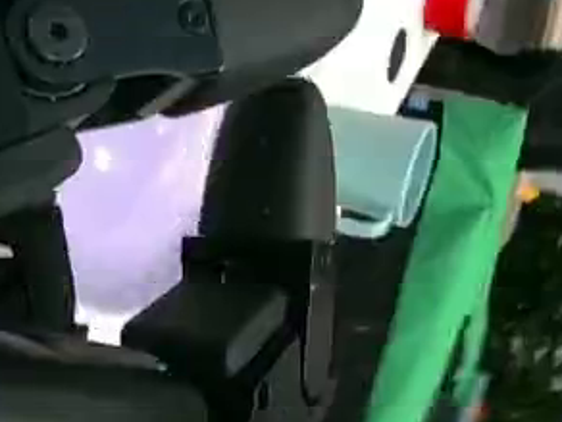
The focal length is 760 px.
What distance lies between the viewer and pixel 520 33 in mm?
1837

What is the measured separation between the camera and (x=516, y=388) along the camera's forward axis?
3.743 m

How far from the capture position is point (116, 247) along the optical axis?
374 mm

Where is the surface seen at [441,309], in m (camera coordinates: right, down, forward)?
(0.208, 0.129, 1.003)

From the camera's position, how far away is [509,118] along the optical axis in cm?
116.1

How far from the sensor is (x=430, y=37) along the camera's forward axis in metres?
0.852

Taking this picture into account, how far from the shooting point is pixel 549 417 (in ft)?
12.090

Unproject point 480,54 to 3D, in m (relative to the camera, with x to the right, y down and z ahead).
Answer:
(0.363, -0.287, 1.428)

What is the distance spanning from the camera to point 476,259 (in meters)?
1.078

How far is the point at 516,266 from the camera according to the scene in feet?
12.282

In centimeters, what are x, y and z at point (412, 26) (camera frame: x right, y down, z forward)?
(13.0, -18.5, 77.4)

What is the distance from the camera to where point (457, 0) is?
777mm
